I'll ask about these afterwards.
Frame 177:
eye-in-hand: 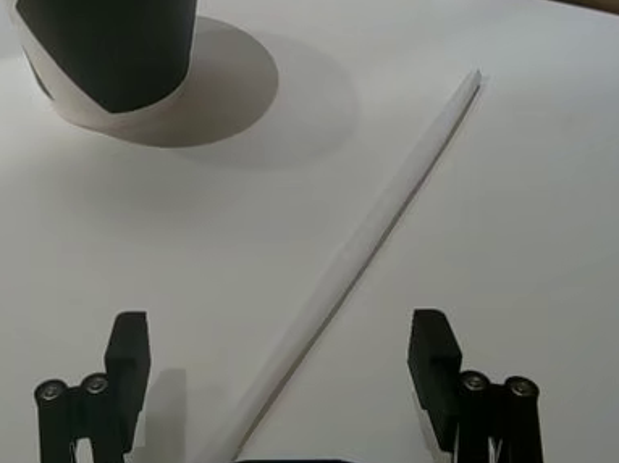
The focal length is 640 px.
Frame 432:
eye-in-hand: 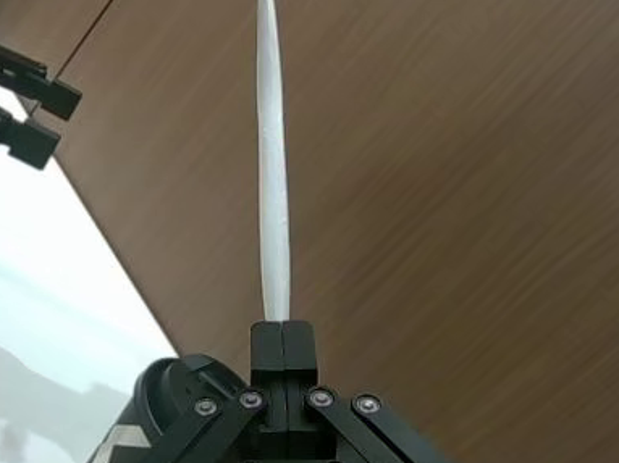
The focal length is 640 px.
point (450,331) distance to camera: 48.0 centimeters
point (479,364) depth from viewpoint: 46.9 centimeters
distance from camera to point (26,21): 76.1 centimeters
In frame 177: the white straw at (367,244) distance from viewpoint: 24.1 centimeters
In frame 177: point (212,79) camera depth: 28.6 centimeters
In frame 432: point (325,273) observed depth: 53.1 centimeters
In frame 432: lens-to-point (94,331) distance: 52.0 centimeters
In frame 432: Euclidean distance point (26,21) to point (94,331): 46.3 centimeters
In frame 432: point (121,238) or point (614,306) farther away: Point (121,238)
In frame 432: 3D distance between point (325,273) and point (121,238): 23.4 centimeters
